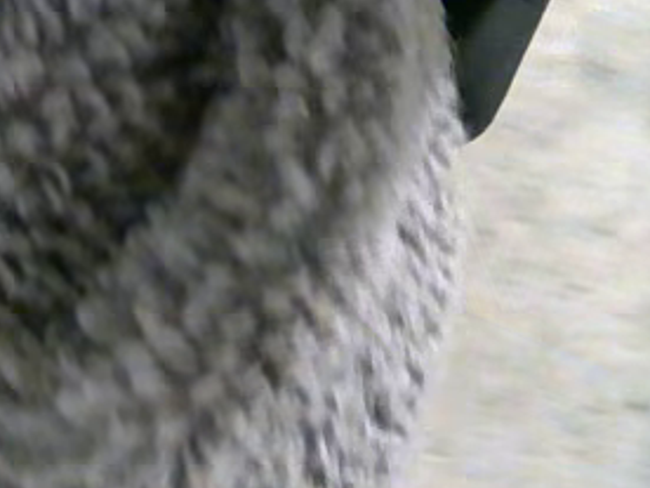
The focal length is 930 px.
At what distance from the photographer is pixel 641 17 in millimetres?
590

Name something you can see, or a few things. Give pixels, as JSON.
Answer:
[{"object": "grey towel", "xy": [74, 269]}]

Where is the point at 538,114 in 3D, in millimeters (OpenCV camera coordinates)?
(123, -77, 566)

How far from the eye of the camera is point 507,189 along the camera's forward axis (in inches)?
21.87

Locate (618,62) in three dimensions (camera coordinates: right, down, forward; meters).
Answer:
(0.173, -0.110, 0.583)

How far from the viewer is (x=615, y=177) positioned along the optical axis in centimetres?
57.3

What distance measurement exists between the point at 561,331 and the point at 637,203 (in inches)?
3.50

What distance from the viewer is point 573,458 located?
547mm

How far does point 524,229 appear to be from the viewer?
555 mm

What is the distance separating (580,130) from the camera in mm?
572

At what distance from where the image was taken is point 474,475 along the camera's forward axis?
533 mm

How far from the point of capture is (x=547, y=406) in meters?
0.547
